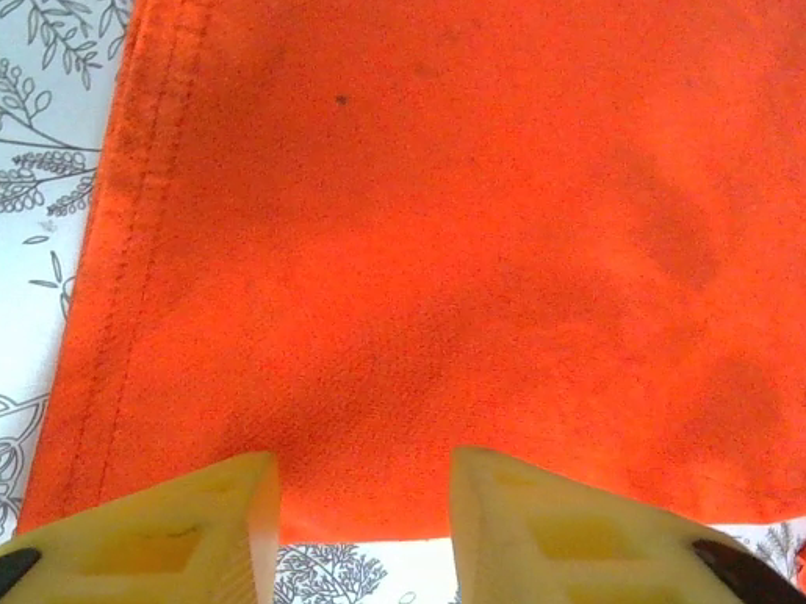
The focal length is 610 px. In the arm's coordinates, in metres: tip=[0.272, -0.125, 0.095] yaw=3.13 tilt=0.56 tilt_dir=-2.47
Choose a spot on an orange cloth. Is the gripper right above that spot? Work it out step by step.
Orange cloth: at (476, 163)
Spot straight below the gripper: (236, 359)
Error right in the picture ≈ 0.075 m
Error up in the picture ≈ 0.052 m
Picture right, in the arm's axes = (cos(yaw), sin(yaw)) = (cos(3.13), sin(3.13)) = (-1.000, 0.012)
Picture up, in the arm's axes = (-sin(yaw), cos(yaw)) = (-0.012, -1.000)
Move = error right * picture right + error up * picture up = 0.075 * (-1.000, 0.012) + 0.052 * (-0.012, -1.000) = (-0.076, -0.051) m
Target = tip + move = (0.272, -0.125) + (-0.076, -0.051) = (0.196, -0.176) m
Distance to move = sqrt((-0.076)^2 + (-0.051)^2) = 0.092 m
Lined up (within 0.02 m)? 0.092 >= 0.02, so no
